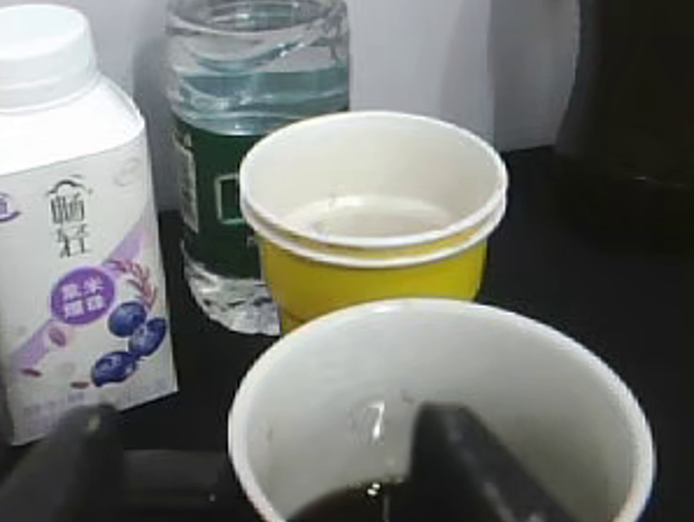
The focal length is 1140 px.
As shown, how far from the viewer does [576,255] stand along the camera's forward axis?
1.404 feet

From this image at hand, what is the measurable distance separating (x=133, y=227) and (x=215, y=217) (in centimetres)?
4.4

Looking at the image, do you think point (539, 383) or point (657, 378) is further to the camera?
point (657, 378)

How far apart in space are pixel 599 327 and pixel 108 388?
0.533 feet

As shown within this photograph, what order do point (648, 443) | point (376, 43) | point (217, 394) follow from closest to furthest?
point (648, 443) → point (217, 394) → point (376, 43)

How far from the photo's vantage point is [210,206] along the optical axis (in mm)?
366

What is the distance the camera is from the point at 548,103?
19.59 inches

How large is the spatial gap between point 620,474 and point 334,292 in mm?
96

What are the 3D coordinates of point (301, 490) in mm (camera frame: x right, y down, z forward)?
(-10, 50, 254)

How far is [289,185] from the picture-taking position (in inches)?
13.18

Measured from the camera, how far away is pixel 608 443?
0.774ft

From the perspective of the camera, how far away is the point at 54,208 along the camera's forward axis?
0.311 meters

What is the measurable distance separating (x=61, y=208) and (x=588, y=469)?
0.156 meters

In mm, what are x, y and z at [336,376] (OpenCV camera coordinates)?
(-3, 26, 259)

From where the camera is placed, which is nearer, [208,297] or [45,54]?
[45,54]

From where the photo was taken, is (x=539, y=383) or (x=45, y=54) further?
(x=45, y=54)

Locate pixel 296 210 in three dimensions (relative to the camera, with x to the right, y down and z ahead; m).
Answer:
(-0.015, -0.015, 0.338)

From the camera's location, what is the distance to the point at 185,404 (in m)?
0.360

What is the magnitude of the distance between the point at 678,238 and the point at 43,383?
23.2 centimetres

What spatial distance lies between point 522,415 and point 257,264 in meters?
0.136

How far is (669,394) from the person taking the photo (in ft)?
1.186

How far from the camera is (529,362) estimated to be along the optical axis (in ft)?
0.844

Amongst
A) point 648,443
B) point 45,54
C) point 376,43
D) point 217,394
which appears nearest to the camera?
point 648,443
